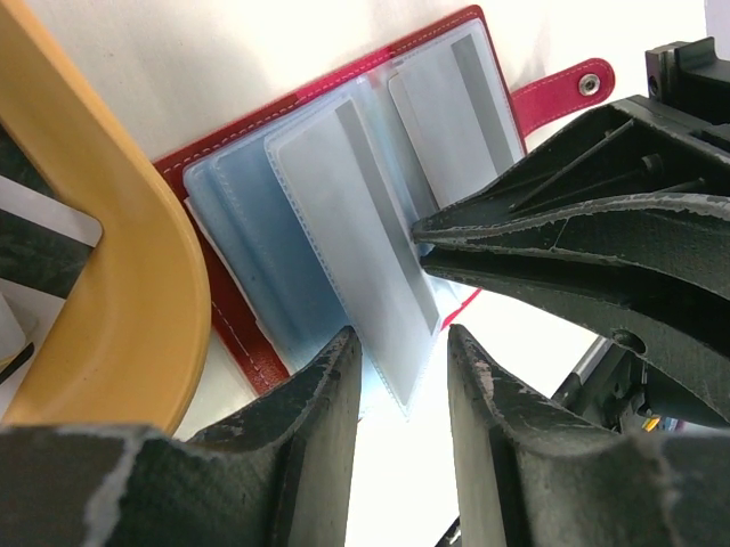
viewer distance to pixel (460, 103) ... 189 millimeters
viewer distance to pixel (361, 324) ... 159 millimeters
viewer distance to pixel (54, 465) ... 34 millimeters
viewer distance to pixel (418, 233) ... 170 millimeters
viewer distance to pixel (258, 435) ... 73 millimeters
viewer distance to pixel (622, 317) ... 127 millimeters
